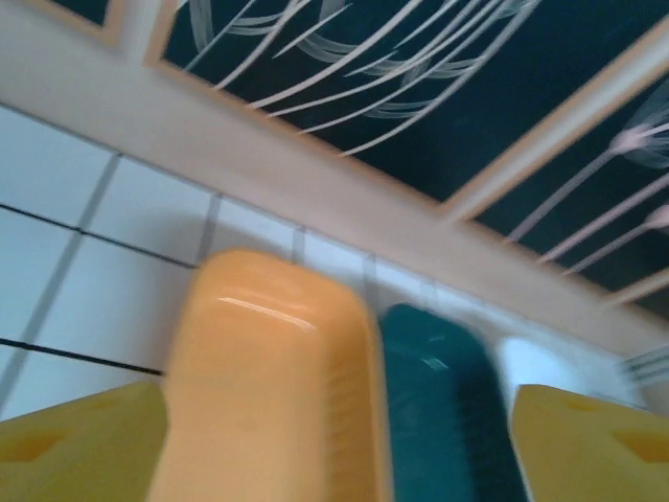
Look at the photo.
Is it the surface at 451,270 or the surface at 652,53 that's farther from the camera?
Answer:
surface at 451,270
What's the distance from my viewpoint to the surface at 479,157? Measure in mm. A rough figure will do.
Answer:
404
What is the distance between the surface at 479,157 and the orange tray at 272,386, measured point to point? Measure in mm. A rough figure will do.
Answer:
289
